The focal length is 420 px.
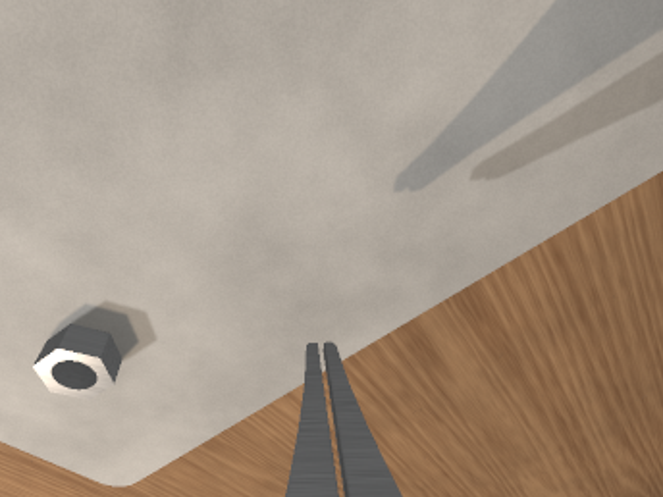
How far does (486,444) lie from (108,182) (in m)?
0.23

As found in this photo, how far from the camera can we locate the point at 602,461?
0.851 ft

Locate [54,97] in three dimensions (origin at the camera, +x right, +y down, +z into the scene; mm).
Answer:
(-76, -41, 107)

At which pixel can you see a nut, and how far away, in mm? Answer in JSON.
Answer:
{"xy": [72, 372], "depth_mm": 152}

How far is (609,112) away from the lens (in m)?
0.14

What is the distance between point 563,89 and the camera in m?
0.13

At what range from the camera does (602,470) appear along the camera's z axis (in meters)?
0.27

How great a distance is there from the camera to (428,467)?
240 mm

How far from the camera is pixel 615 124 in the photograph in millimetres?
141

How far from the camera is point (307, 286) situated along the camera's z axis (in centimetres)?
15.5

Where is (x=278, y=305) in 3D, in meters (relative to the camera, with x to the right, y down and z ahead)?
(-0.022, 0.022, 0.158)

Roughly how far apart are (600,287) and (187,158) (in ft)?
0.54

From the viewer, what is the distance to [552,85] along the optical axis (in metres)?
0.13
